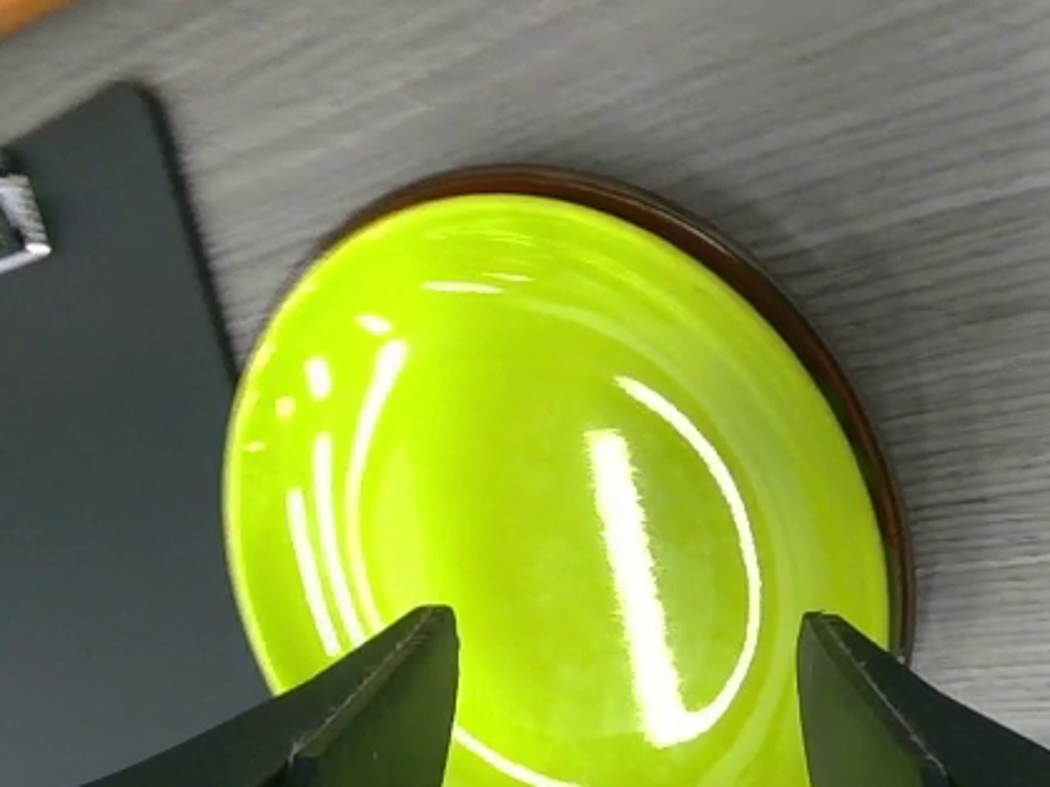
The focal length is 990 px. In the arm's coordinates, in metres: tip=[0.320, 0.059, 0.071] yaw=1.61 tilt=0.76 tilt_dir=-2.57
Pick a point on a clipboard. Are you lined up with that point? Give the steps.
Clipboard: pixel (38, 372)
Spot straight below the gripper: (725, 556)
Offset right in the image ≈ -0.212 m
Offset up in the image ≈ 0.024 m
Image right, in the arm's axes = (cos(yaw), sin(yaw)) = (cos(1.61), sin(1.61)) = (-0.039, 0.999)
Image up, in the arm's axes = (-sin(yaw), cos(yaw)) = (-0.999, -0.039)
Move = offset right × image right + offset up × image up = -0.212 × (-0.039, 0.999) + 0.024 × (-0.999, -0.039) = (-0.016, -0.213) m
Target = tip + move = (0.320, 0.059) + (-0.016, -0.213) = (0.304, -0.154) m
Length of the move = √((-0.016)² + (-0.213)²) = 0.214 m
Lined up (within 0.02 m)? 0.214 ≥ 0.02, so no
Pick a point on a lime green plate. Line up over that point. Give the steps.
Lime green plate: pixel (517, 417)
Spot straight below the gripper: (725, 556)
Offset right in the image ≈ -0.045 m
Offset up in the image ≈ 0.024 m
Image right, in the arm's axes = (cos(yaw), sin(yaw)) = (cos(1.61), sin(1.61)) = (-0.039, 0.999)
Image up, in the arm's axes = (-sin(yaw), cos(yaw)) = (-0.999, -0.039)
Move = offset right × image right + offset up × image up = -0.045 × (-0.039, 0.999) + 0.024 × (-0.999, -0.039) = (-0.022, -0.046) m
Target = tip + move = (0.320, 0.059) + (-0.022, -0.046) = (0.298, 0.013) m
Length of the move = √((-0.022)² + (-0.046)²) = 0.051 m
Lined up already (within 0.02 m)? 0.051 ≥ 0.02, so no
